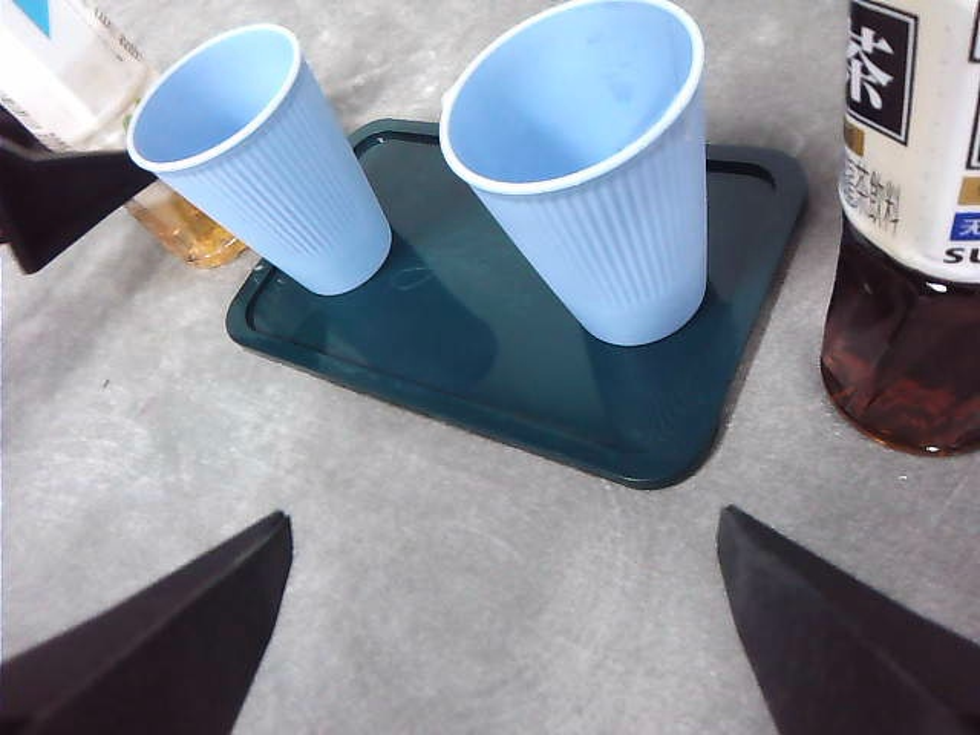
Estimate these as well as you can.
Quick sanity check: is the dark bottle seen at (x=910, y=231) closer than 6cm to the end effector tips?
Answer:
No.
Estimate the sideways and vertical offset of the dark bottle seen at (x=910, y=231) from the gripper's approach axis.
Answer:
8.4cm right, 4.6cm up.
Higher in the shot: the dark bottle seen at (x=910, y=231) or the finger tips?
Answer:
The dark bottle seen at (x=910, y=231).
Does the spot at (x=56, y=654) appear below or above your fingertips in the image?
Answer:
Below.
